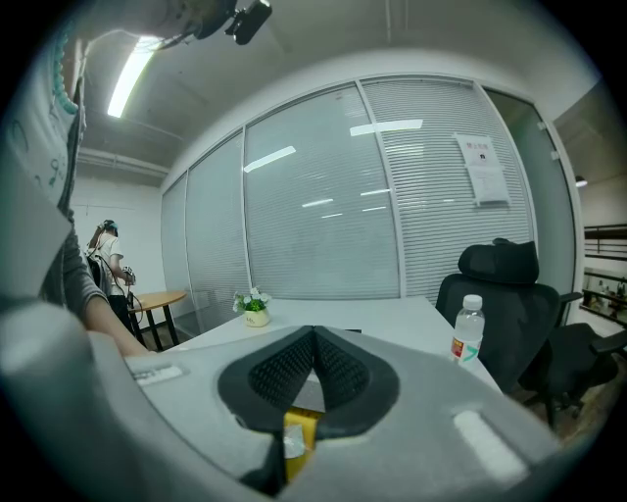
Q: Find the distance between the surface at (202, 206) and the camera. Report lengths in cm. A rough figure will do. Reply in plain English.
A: 142 centimetres from the camera.
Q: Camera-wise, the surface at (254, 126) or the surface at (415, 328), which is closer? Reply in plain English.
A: It's the surface at (415, 328).
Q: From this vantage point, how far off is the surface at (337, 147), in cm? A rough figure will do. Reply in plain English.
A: Depth: 91 centimetres.
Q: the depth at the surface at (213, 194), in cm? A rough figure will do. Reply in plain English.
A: Roughly 135 centimetres from the viewpoint.
